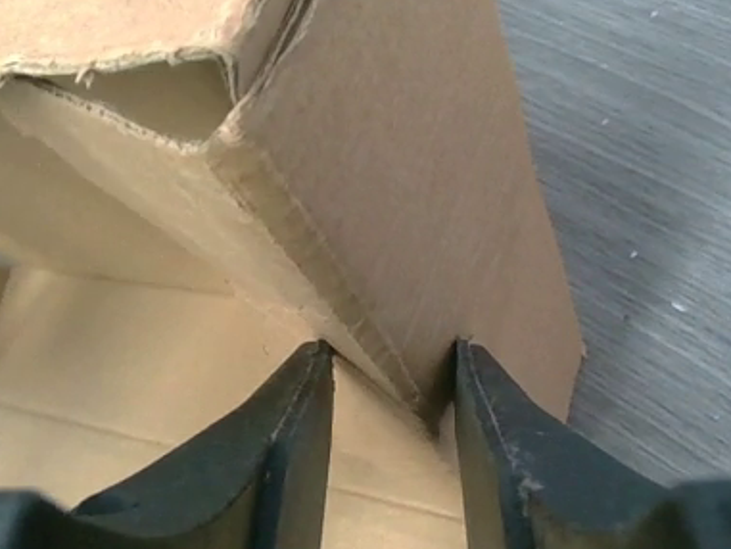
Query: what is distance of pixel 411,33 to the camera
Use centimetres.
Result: It's 10.8 cm away.
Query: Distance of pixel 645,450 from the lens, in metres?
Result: Somewhere near 0.222 m.
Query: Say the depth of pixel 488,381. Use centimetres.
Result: Its depth is about 11.9 cm.
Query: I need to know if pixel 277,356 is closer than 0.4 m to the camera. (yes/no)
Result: Yes
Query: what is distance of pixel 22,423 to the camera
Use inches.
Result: Roughly 12.6 in from the viewpoint.
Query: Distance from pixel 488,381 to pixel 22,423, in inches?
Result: The distance is about 10.4 in.
